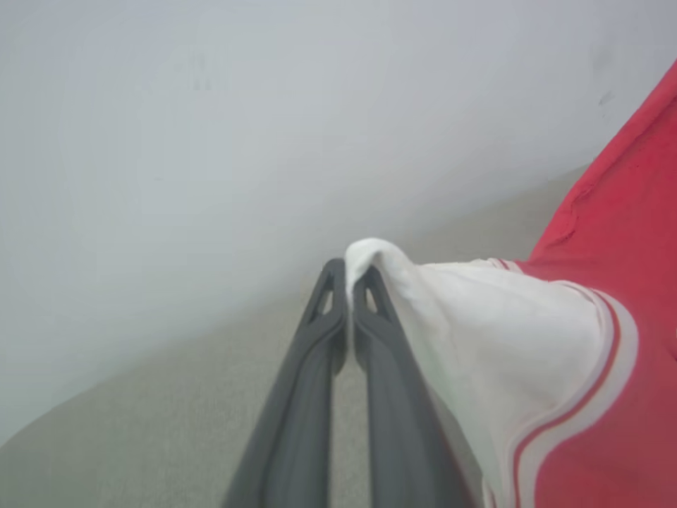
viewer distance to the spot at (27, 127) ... 44.0 centimeters
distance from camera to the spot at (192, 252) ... 56.6 centimeters
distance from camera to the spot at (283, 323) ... 40.5 centimeters
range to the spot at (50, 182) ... 47.5 centimeters
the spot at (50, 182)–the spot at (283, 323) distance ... 37.5 centimeters
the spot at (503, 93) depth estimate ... 54.9 centimeters
